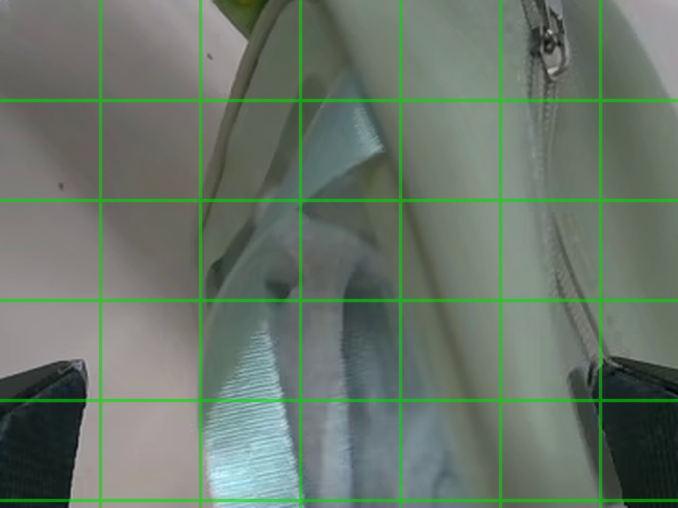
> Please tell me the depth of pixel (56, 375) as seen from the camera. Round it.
0.09m
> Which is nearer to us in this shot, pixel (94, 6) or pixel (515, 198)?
Pixel (515, 198)
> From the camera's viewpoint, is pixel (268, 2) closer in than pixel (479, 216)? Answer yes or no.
No
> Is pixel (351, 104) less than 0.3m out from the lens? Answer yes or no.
Yes
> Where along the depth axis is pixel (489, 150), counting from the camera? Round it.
0.11m
